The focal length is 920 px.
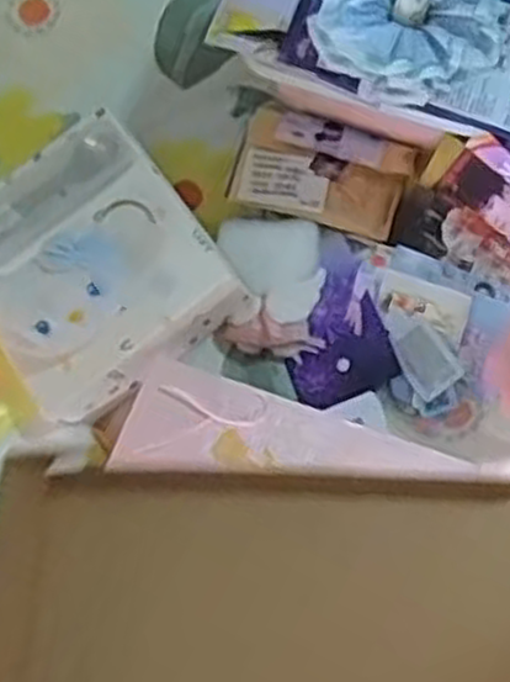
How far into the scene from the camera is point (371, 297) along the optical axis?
83.8cm

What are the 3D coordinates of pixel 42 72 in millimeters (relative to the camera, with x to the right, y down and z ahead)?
(-211, -272, 945)

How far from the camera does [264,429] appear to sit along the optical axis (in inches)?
29.44

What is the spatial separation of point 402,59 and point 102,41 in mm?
401

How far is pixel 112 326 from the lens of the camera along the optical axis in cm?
77.4

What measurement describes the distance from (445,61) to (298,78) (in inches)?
5.03

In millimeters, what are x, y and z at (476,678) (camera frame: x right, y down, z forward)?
(117, 175, 494)

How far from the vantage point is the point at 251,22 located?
28.54 inches

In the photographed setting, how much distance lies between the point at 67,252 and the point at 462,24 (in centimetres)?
34.9

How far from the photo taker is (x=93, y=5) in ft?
3.08

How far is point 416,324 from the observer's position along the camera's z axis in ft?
2.70

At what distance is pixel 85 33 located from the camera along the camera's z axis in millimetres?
947

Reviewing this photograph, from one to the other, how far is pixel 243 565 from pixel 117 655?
0.07m

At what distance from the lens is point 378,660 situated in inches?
19.51

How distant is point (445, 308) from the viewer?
2.693 feet

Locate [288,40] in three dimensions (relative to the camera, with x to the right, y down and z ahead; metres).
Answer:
(0.027, -0.238, 0.712)
